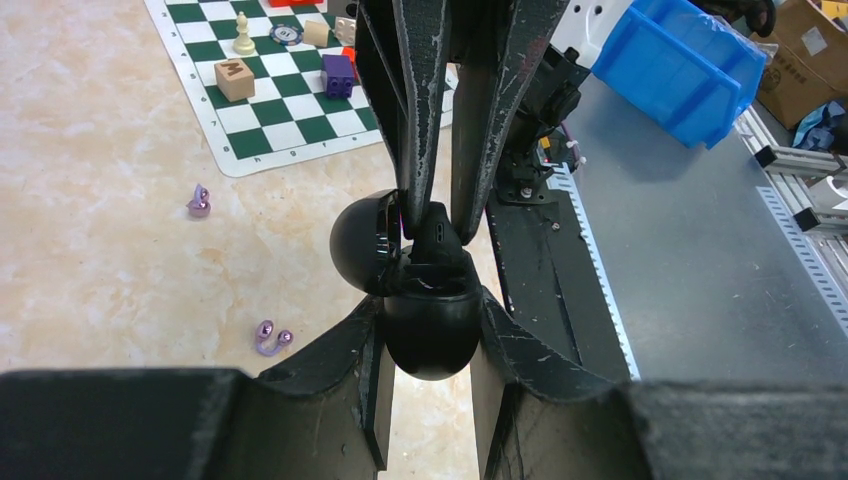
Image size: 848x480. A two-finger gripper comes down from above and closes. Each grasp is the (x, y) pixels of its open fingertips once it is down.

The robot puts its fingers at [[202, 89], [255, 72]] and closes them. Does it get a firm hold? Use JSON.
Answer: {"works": true}

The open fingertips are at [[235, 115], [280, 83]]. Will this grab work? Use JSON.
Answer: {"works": false, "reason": "slips"}

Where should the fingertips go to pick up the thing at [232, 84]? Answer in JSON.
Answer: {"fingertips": [[211, 92], [257, 81]]}

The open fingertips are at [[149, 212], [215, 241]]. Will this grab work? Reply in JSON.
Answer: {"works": false, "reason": "misses"}

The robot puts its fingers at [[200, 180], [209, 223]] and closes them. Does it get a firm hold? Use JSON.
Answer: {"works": true}

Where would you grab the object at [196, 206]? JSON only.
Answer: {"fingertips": [[187, 196], [218, 208]]}

